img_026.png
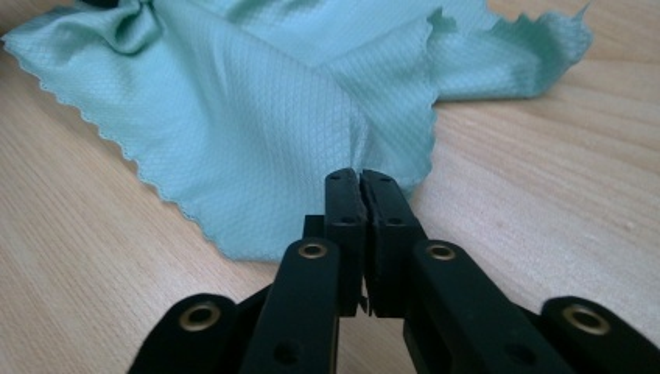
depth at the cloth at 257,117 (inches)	5.0
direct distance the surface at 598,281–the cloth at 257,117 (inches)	5.1
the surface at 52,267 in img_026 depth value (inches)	5.7
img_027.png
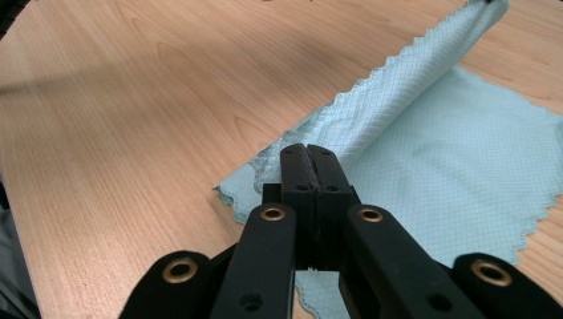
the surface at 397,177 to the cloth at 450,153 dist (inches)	1.8
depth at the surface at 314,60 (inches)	10.3
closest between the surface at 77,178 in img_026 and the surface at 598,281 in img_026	surface at 598,281 in img_026
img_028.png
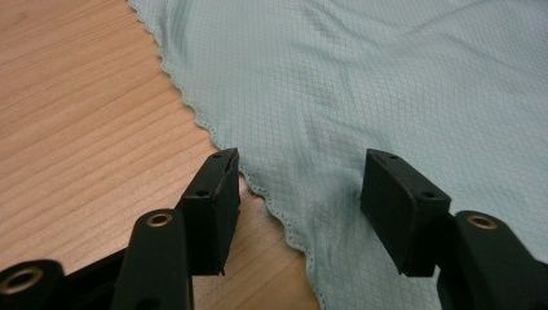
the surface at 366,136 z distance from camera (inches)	4.9
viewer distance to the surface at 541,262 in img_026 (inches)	4.5
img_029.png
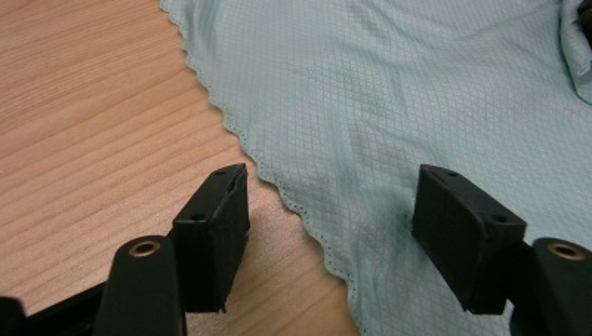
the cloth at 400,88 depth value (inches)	5.4
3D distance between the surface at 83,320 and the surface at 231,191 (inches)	1.5
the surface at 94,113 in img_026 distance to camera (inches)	6.7
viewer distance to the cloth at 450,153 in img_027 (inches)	7.7
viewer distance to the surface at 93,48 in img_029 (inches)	6.2
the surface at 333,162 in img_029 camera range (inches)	4.6
